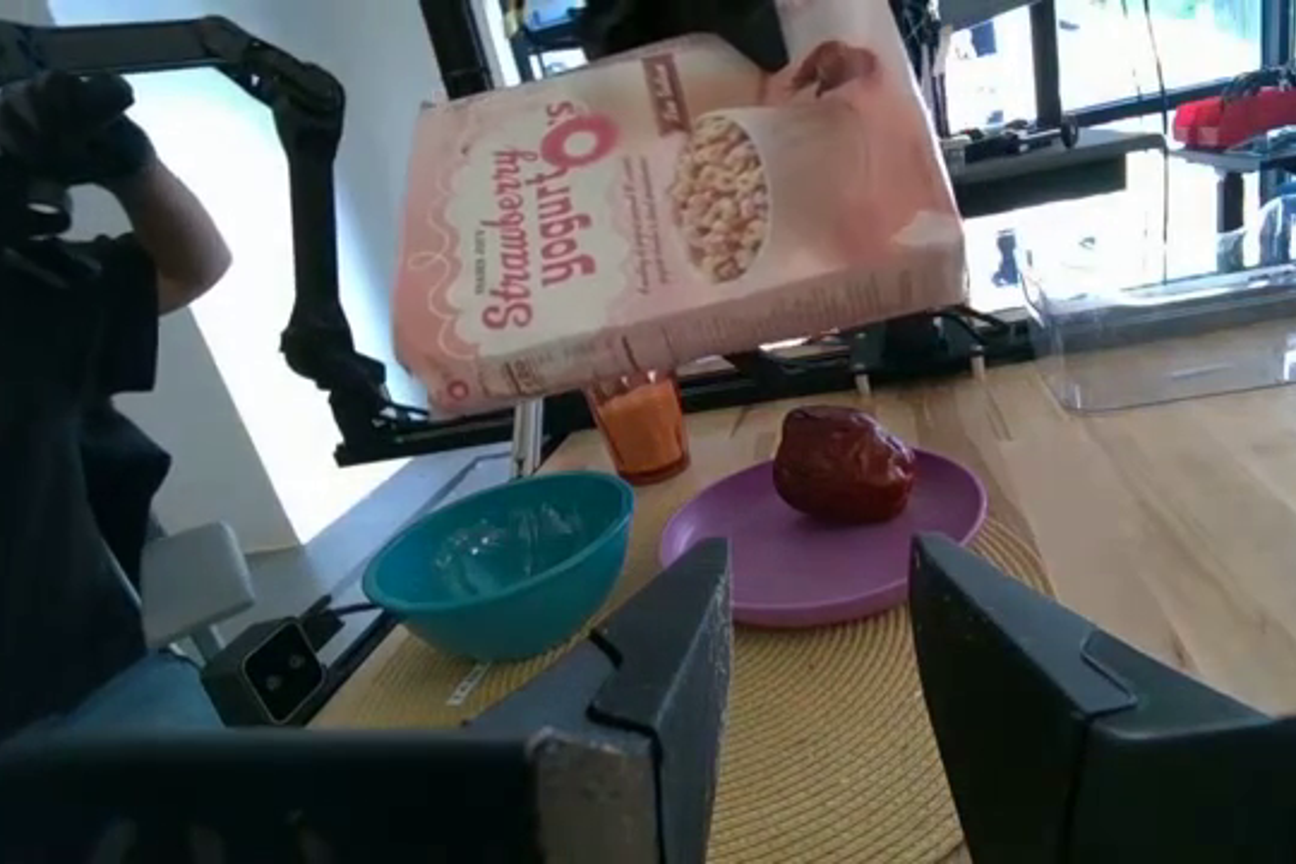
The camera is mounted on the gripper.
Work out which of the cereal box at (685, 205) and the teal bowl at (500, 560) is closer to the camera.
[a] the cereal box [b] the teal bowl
a
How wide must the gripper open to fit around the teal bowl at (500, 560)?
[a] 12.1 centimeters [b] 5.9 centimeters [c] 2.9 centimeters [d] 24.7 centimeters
a
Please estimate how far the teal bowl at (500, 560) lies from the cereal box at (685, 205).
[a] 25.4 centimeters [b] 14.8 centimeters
a
